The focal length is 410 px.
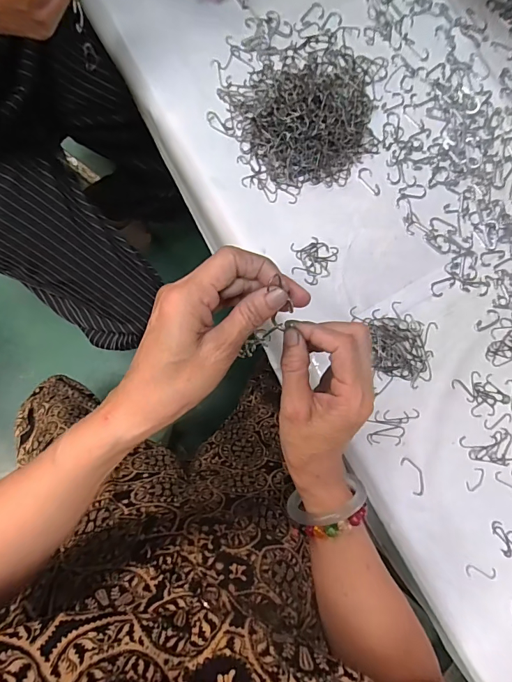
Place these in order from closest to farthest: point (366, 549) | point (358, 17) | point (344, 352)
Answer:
point (344, 352) → point (366, 549) → point (358, 17)

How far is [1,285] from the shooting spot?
1.137 metres

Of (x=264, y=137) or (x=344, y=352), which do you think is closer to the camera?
(x=344, y=352)

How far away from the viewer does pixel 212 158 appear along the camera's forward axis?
0.452 metres

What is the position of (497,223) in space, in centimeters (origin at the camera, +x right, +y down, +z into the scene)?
(29.4, -14.3, 49.7)

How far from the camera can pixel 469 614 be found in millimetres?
439

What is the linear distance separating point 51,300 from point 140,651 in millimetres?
538

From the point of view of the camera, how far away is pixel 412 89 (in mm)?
502

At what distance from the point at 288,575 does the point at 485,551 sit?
0.771 ft

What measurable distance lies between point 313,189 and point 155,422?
343 millimetres

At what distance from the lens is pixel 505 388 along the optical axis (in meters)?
0.476

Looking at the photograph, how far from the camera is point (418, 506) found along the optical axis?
44.2cm

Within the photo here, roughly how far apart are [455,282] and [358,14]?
1.146 ft

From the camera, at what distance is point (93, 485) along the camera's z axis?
27.0cm

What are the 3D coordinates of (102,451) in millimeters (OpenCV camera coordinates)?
(-91, 66, 242)

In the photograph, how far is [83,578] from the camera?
1.111 ft

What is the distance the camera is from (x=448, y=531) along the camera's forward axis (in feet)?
1.467

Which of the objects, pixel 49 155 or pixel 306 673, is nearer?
pixel 306 673

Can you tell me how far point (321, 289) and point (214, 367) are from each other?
0.840 feet

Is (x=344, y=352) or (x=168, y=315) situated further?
(x=344, y=352)

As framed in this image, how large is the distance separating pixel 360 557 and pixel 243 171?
15.54 inches

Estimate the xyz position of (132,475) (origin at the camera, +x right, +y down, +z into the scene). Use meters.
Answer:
(-0.146, 0.159, 0.484)

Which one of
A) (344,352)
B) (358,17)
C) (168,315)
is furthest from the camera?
(358,17)
